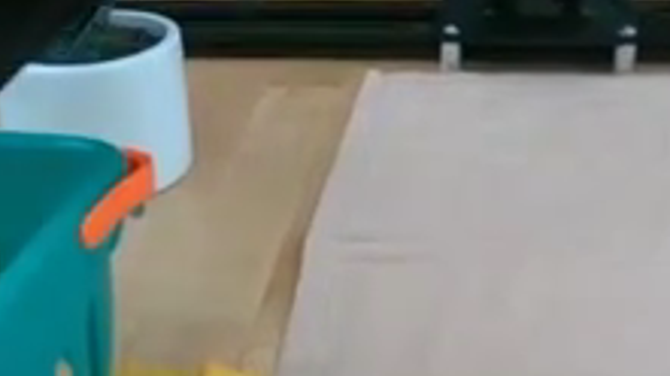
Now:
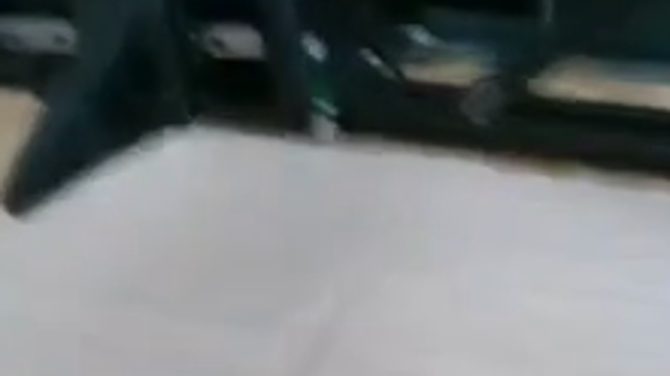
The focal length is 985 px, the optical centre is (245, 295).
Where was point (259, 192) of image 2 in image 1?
[603, 127]
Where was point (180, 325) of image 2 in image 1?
out of view
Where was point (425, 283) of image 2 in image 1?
out of view
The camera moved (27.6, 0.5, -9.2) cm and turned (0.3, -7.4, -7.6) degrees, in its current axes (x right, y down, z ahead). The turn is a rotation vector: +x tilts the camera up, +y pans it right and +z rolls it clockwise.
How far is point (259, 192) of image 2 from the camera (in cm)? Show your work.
Match in image 1: (603, 127)
Lens distortion: small
Without the rotation = (603, 127) rotated by (-0.3, 7.4, 7.6) degrees = (775, 183)
Disparity in x = 775 - 259 = 516 px
Pixels from centre = 775 - 245 = 530 px
Depth = (focal length * move right - pixels from centre * move ahead) / disparity = (985 * 27.6 - 530 * (-9.2)) / 516 = (27186 - (-4876)) / 516 = 32062 / 516 = 62.1 cm
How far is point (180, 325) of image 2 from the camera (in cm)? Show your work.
Match in image 1: out of view, so can't triangulate
Depth by eye ≈ 48.4 cm
